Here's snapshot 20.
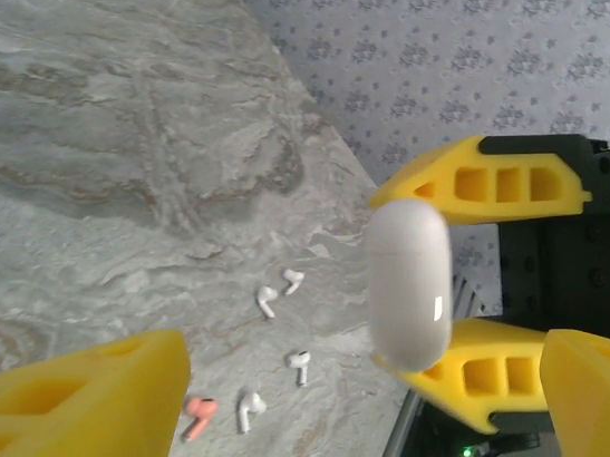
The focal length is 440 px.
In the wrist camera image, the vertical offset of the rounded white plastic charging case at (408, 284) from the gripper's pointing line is 0.3 centimeters up.
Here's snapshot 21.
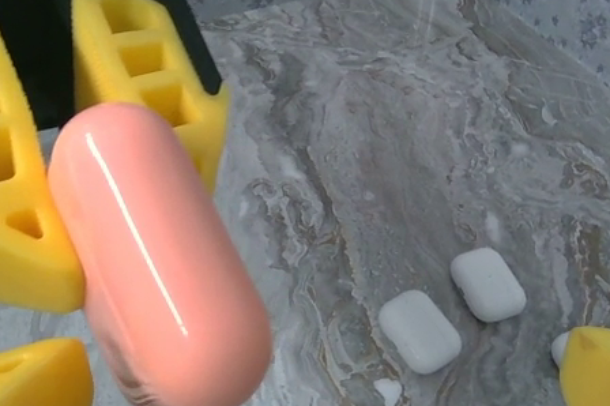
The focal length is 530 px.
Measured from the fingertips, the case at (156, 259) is 3.6 centimeters away.
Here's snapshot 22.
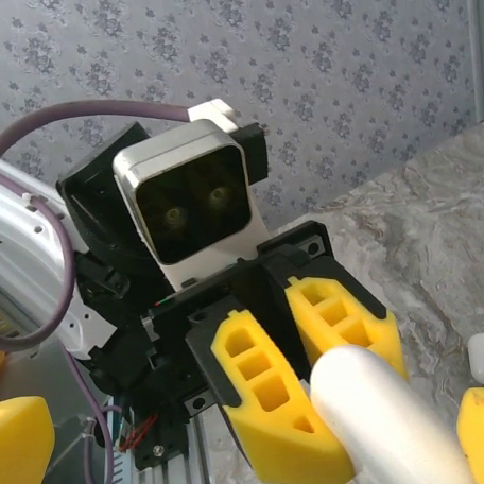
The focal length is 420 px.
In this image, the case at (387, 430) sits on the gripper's right.
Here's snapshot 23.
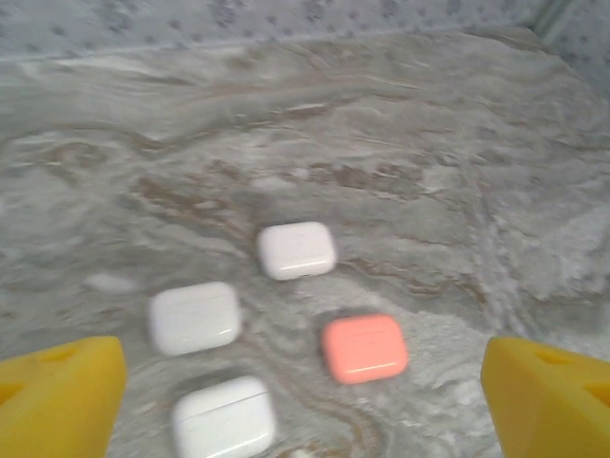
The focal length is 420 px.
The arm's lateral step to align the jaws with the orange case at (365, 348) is 4.8 centimeters to the right.
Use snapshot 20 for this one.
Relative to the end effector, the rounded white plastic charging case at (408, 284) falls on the right.
